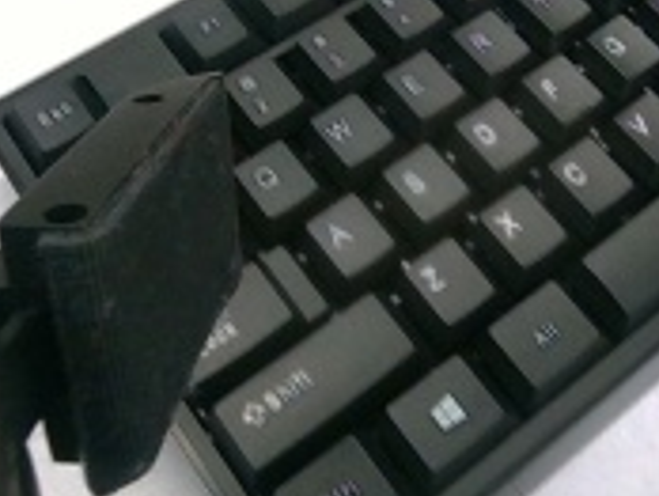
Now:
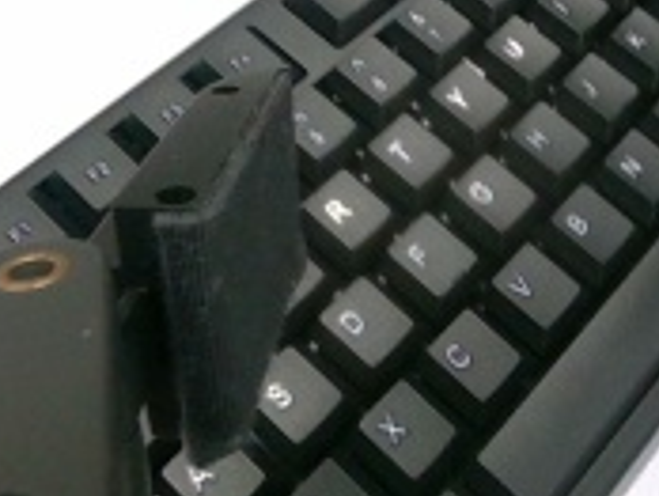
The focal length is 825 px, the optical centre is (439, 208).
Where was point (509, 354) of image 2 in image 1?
[622, 180]
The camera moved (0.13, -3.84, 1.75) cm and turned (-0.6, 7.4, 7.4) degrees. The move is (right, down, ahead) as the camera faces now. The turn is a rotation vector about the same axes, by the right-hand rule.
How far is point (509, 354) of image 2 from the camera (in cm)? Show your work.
Match in image 1: (622, 180)
Lens distortion: small
Without the rotation = (622, 180) rotated by (0.6, -7.4, -7.4) degrees = (508, 156)
Parallax in y = 156 - 354 = -198 px
Pixels from centre = 156 - 208 = -52 px
Depth = (focal length × move down - pixels from centre × move ahead) / parallax = (825 × (-3.84) - (-52) × 1.75) / (-198) = (-3168 - (-91)) / (-198) = -3077 / (-198) = 15.5 cm
